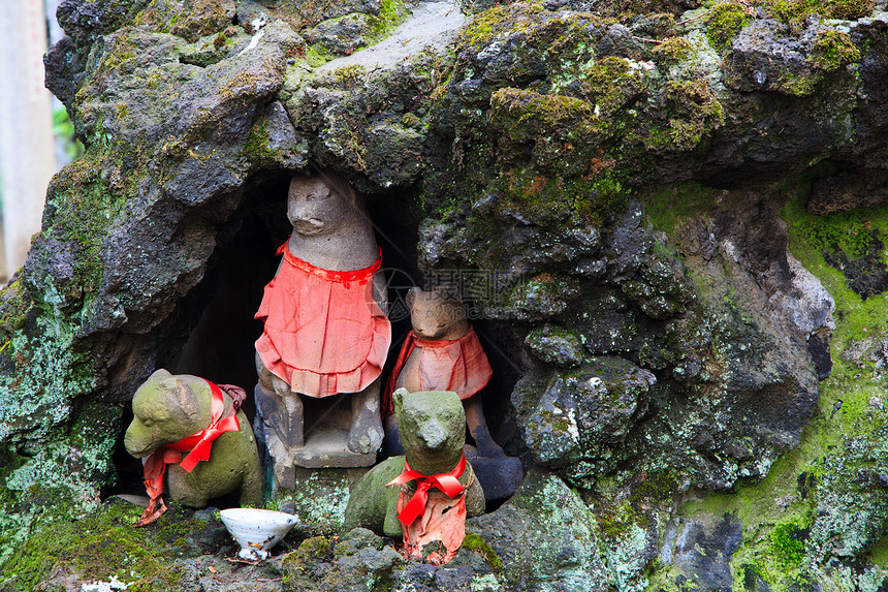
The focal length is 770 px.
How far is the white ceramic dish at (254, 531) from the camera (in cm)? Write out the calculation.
Edge pixels: (220, 518), (298, 518)
Physical size ~ 29.8 cm
Size in pixels = 298 - 220 = 78 px
Depth = focal length * physical size / size in pixels = 770 * 29.8 / 78 = 294.2 cm
